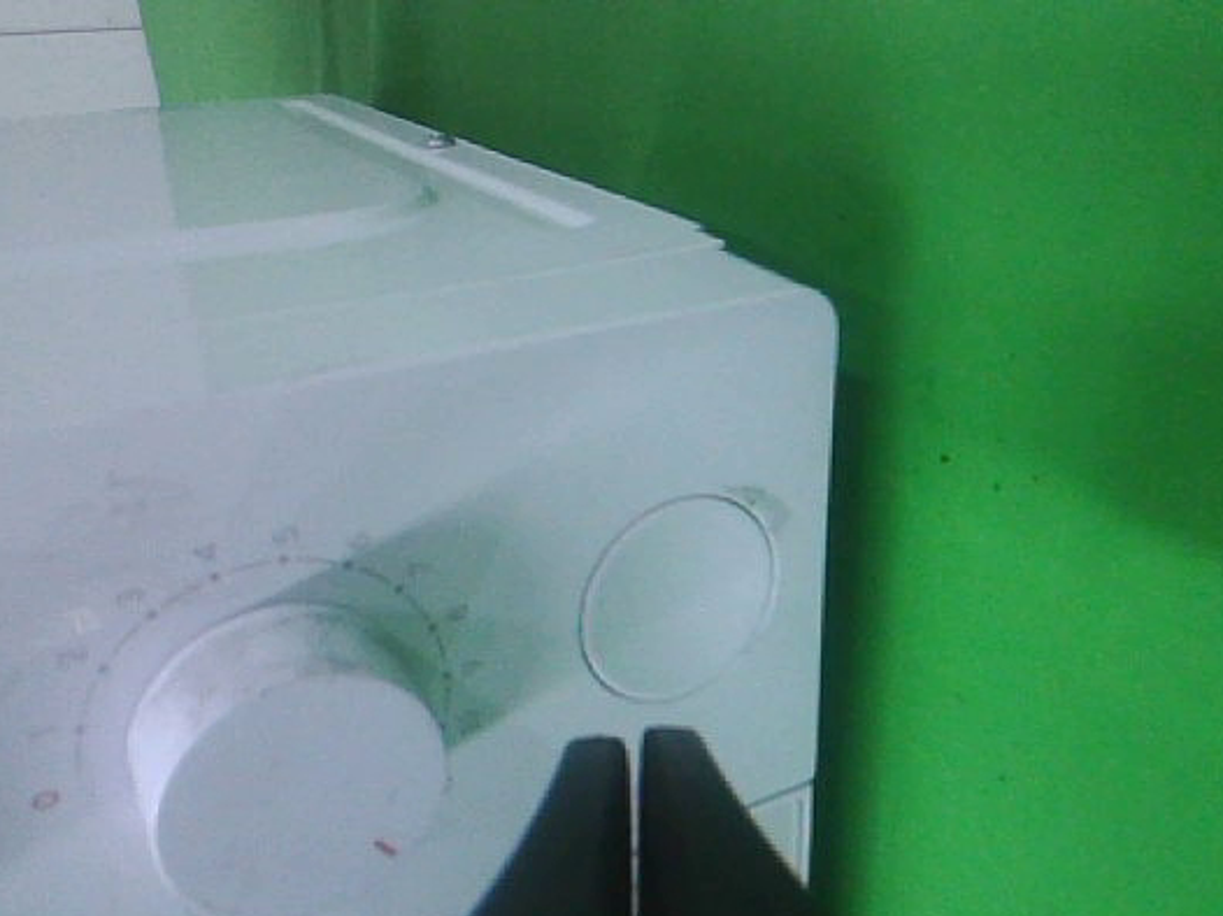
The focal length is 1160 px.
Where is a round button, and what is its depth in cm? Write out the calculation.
Location: (677, 598)
Opposite edges: (598, 676), (757, 516)
Apparent size = √((757 − 598)² + (676 − 516)²) = 226 px
Real size ≈ 3.3 cm
Depth = focal length × real size ÷ apparent size = 1160 × 3.3 ÷ 226 = 16.9 cm
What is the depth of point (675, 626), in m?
0.17
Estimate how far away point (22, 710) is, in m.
0.14
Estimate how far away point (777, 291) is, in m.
0.17
